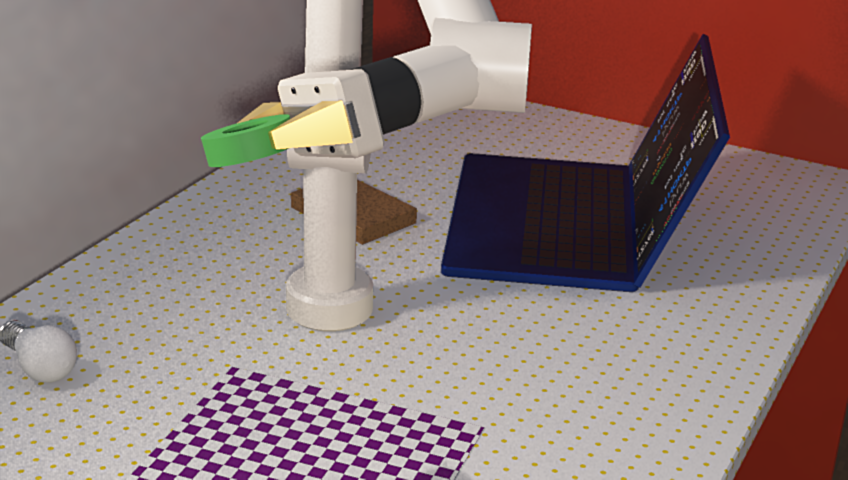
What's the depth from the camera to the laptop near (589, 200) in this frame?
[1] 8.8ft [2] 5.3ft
2
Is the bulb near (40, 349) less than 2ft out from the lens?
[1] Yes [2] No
2
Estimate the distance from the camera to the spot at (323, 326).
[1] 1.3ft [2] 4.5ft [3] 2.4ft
2
